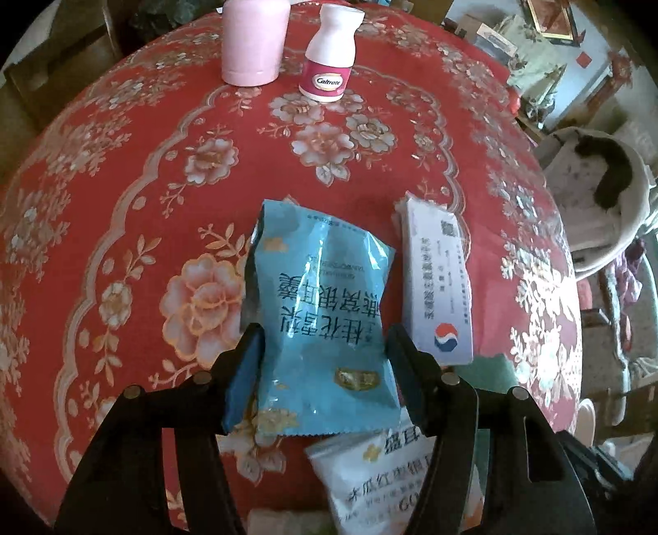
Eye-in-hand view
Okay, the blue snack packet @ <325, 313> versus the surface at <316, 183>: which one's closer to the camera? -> The blue snack packet @ <325, 313> is closer to the camera.
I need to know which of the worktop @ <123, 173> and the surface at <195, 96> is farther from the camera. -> The surface at <195, 96> sits farther back.
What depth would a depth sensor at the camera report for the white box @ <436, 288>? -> Depth: 146 mm.
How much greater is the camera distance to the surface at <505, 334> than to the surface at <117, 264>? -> 45 mm, approximately.
